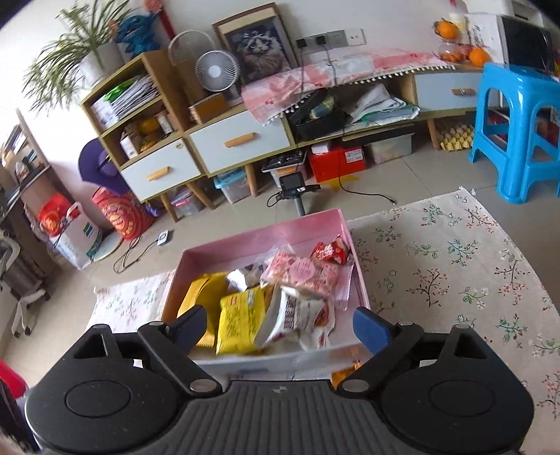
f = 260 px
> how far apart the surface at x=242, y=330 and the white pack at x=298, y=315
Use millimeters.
67 mm.
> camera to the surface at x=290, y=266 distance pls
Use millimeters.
289 mm.
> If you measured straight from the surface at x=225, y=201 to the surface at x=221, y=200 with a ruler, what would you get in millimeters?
23 mm.
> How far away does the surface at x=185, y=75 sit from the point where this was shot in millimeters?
863 mm.
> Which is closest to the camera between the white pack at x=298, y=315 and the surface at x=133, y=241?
The white pack at x=298, y=315.
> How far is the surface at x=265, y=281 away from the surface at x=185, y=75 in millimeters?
1021 mm.
